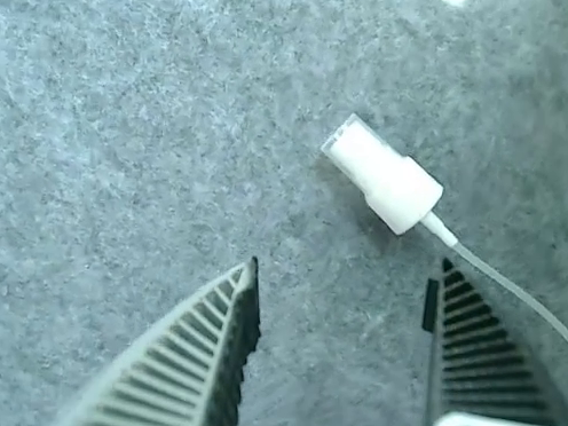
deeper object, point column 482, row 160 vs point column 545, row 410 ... point column 482, row 160
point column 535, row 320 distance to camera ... 0.191 m
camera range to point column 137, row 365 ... 0.096 m
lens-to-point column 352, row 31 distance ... 0.177 m
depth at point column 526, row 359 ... 0.090 m
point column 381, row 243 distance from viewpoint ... 0.188 m
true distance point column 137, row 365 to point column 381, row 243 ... 0.113 m
